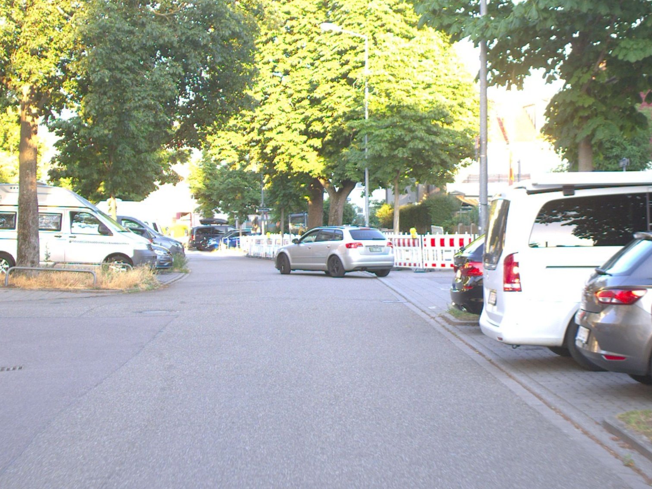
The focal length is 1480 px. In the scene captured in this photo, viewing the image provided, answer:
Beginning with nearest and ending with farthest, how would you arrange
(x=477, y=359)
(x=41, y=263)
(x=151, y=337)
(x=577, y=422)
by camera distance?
(x=577, y=422)
(x=477, y=359)
(x=151, y=337)
(x=41, y=263)

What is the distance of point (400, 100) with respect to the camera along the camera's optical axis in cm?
5319

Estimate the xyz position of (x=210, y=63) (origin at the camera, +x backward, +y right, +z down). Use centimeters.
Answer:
(-3271, -255, -397)

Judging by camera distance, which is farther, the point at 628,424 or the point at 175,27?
the point at 175,27

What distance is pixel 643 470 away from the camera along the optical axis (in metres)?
9.11

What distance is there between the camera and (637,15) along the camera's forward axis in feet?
67.3

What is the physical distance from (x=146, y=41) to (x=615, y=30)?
14083 mm

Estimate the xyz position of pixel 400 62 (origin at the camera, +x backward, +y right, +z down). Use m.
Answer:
(-53.69, 2.71, -6.56)

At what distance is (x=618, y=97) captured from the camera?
74.9ft

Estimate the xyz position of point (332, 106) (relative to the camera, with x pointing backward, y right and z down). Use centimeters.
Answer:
(-6710, 29, -621)

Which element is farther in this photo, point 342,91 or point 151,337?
point 342,91

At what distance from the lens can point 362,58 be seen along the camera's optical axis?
213 feet

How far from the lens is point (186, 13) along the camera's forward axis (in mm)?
33620

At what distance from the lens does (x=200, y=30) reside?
1328 inches

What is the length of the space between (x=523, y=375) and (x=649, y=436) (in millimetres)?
4762

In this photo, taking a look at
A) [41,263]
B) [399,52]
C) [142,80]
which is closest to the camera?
[142,80]

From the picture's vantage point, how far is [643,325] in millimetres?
11646

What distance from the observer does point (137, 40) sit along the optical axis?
31.0 meters

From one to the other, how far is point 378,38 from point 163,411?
142 ft

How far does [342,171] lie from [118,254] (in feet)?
104

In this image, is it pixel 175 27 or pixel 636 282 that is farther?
pixel 175 27

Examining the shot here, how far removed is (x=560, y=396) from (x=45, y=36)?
20.8 meters

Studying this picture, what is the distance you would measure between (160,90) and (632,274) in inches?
788
